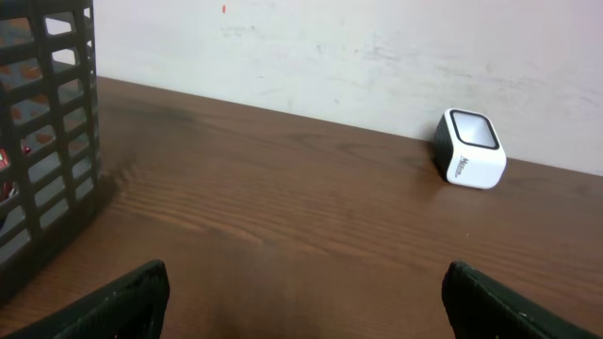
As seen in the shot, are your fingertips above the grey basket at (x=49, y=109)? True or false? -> False.
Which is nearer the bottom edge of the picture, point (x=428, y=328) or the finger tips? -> Point (x=428, y=328) is closer to the bottom edge than the finger tips.
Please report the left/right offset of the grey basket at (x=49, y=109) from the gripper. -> 17.2 cm left, approximately.
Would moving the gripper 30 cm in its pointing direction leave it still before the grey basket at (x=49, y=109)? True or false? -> False.
